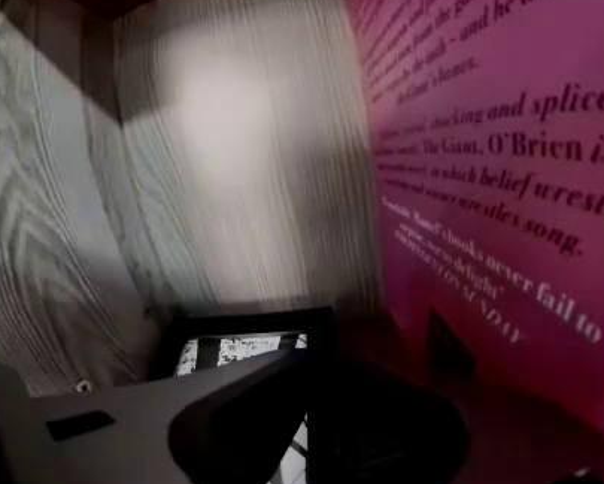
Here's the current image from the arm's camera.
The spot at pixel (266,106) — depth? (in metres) About 0.115m.
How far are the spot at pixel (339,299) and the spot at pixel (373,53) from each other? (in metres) Roughly 0.156m in a straight line.
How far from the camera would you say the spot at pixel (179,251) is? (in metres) 0.148m or so.
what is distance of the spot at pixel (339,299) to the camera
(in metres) It's about 0.163m away.
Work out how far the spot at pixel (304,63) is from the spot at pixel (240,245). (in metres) Looks like 0.117m.
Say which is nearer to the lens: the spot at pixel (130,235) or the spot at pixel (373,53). It's the spot at pixel (373,53).
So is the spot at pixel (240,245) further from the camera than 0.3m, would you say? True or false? false
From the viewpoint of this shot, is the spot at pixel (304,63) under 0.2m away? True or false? true
